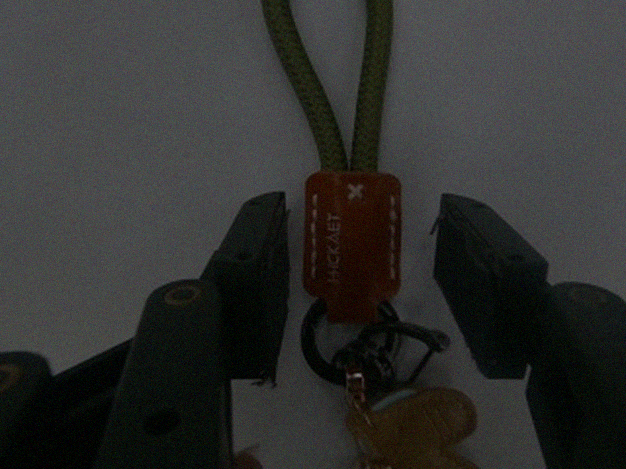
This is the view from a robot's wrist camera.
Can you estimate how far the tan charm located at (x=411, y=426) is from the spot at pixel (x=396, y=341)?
24 millimeters
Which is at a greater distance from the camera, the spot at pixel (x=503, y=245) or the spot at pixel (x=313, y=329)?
the spot at pixel (x=313, y=329)
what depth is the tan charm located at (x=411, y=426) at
117 millimeters
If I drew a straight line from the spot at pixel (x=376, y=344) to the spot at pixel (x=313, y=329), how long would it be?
18 millimeters
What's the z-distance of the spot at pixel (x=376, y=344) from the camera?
118 millimeters
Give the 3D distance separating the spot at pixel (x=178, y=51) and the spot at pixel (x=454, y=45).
75 millimeters
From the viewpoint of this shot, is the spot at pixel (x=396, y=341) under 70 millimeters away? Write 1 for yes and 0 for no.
0
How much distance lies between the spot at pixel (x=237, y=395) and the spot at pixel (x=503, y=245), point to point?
91 millimeters
